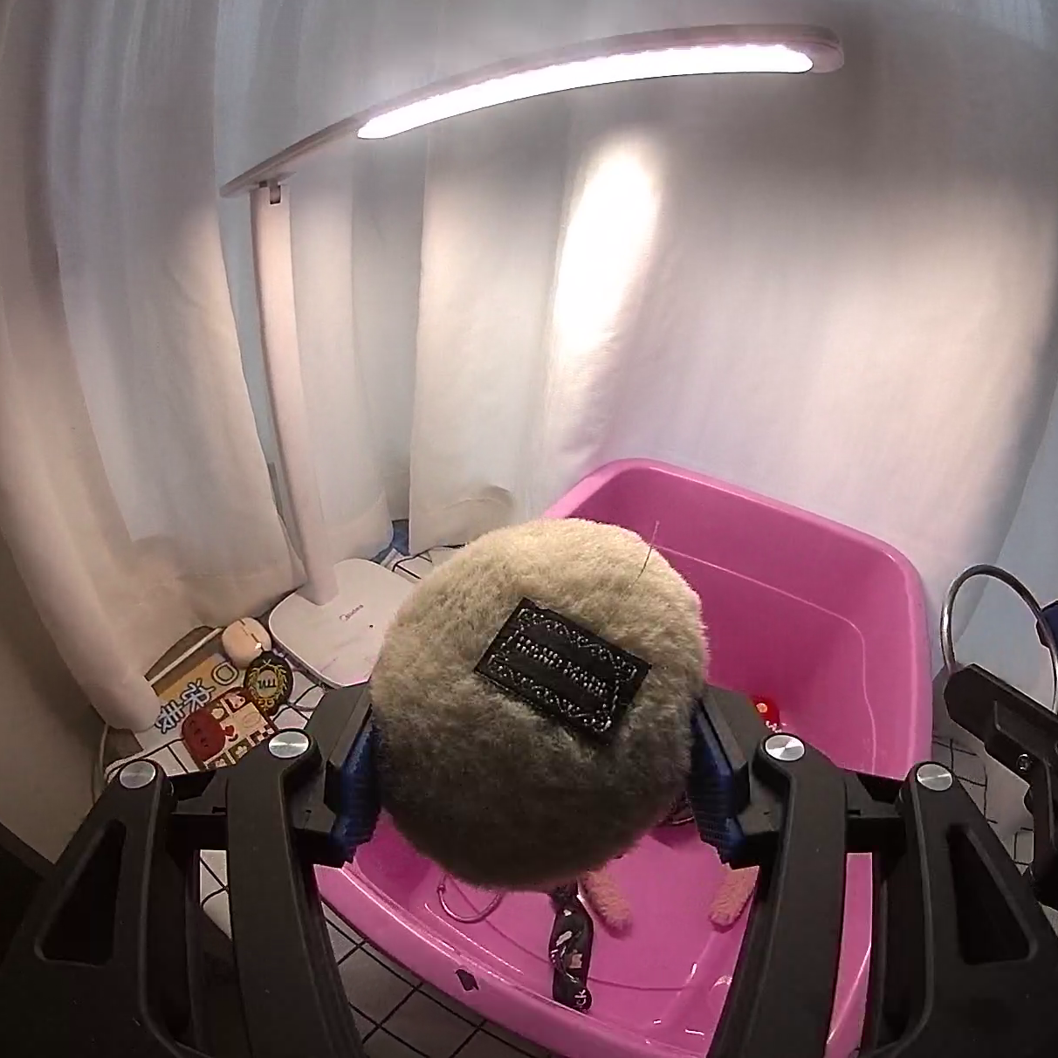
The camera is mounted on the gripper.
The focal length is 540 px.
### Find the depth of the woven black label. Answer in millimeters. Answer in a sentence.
From where the picture was taken, the woven black label is about 83 mm away.

